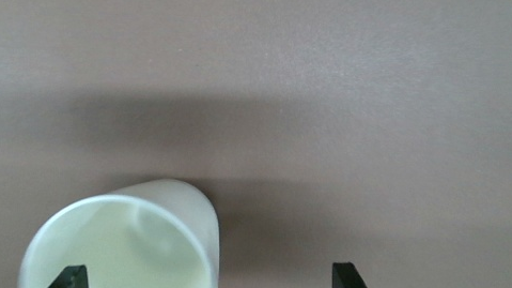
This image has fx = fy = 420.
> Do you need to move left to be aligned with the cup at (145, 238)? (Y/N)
Y.
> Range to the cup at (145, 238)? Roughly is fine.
24 centimetres, roughly.
